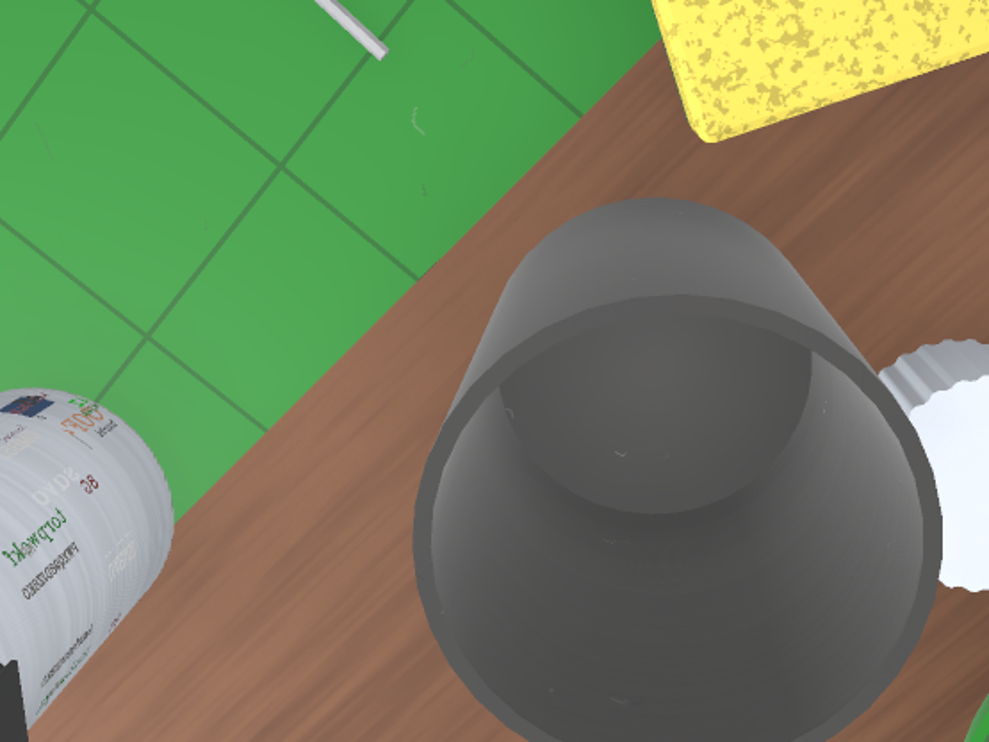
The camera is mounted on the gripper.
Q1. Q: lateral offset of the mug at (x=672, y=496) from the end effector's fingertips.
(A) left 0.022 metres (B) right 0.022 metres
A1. (B) right 0.022 metres

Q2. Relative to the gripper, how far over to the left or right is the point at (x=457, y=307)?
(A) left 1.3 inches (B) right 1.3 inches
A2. (A) left 1.3 inches

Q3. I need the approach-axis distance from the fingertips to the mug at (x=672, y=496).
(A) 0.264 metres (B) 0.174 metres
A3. (B) 0.174 metres

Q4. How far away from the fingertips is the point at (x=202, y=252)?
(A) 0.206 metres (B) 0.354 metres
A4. (A) 0.206 metres

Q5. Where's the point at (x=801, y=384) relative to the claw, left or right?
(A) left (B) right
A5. (B) right

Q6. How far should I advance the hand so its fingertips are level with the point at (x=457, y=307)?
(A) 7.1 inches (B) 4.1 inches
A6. (A) 7.1 inches

